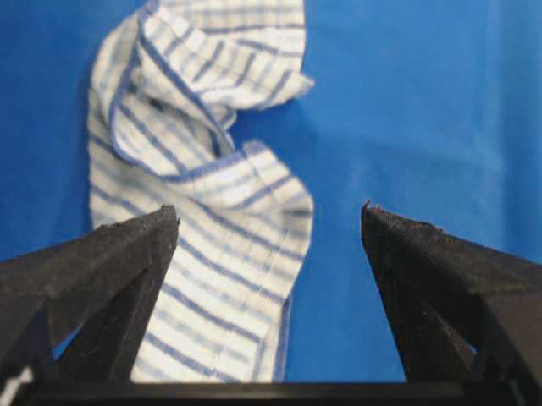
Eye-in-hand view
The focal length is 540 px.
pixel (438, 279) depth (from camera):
11 centimeters
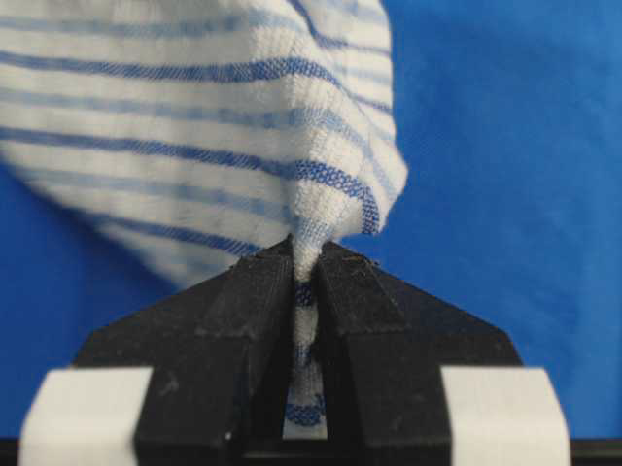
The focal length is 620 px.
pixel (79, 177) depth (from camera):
21 centimeters
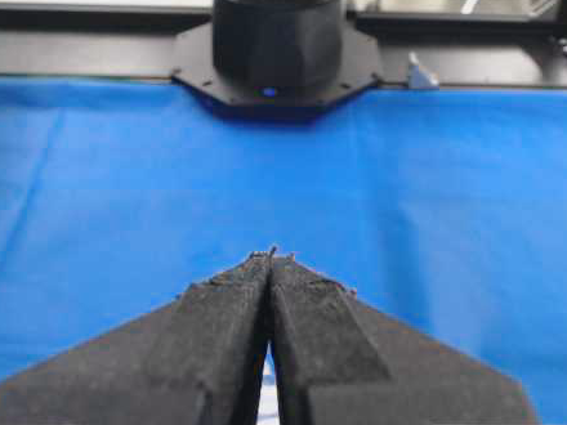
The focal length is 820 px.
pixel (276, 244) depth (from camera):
64 centimeters
